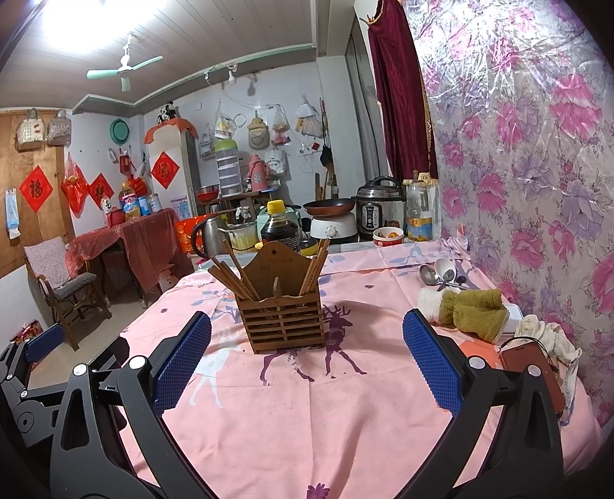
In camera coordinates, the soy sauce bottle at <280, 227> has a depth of 0.44 meters.
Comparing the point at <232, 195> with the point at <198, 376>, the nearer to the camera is the point at <198, 376>.
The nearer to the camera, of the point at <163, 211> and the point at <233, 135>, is the point at <163, 211>.
